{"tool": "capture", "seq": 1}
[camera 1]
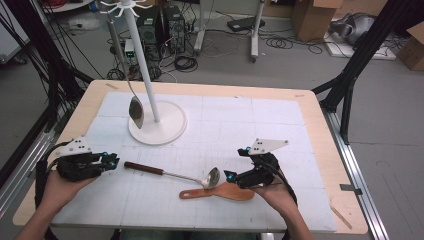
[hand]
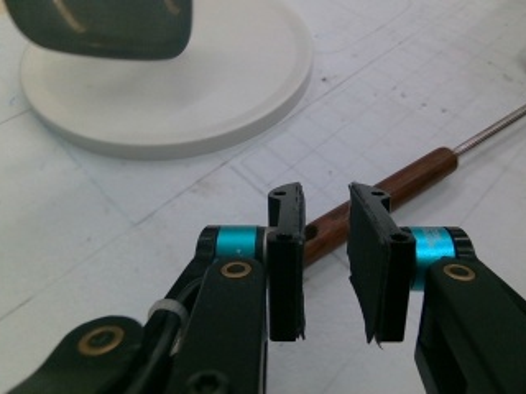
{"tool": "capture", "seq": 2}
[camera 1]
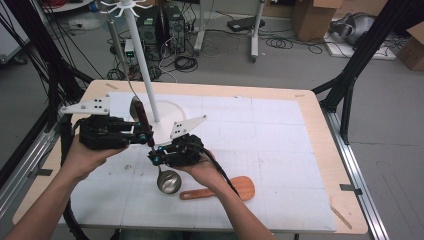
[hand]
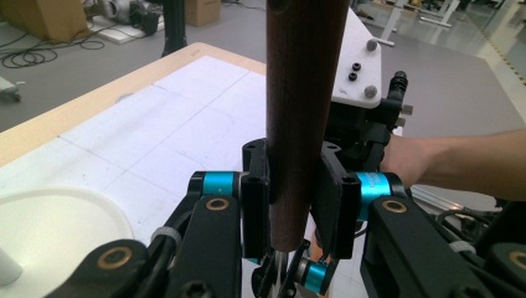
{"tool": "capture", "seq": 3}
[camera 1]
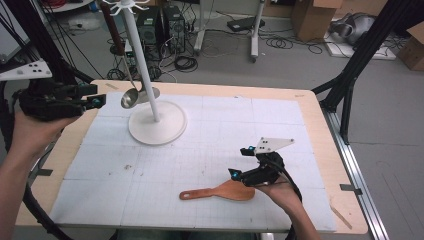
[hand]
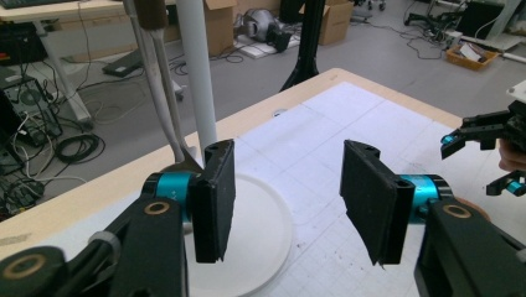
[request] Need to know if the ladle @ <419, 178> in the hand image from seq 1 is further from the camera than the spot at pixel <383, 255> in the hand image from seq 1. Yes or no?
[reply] Yes
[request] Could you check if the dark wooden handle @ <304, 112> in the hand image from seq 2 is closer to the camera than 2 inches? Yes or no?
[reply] No
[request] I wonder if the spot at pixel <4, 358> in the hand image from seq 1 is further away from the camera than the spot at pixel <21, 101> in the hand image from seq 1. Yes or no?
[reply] No
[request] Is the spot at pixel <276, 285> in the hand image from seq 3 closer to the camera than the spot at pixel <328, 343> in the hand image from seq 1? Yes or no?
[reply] No
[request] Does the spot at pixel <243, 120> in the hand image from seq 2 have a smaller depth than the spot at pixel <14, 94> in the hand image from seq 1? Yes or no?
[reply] No
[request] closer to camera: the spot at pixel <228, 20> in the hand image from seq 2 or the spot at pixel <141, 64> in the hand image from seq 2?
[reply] The spot at pixel <141, 64> in the hand image from seq 2
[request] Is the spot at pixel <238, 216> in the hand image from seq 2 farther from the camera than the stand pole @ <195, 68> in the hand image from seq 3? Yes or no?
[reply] No
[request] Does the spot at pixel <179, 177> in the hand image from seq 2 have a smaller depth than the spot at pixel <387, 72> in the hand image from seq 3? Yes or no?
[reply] Yes
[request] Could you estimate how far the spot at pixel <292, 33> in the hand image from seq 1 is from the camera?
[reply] 11.0 inches
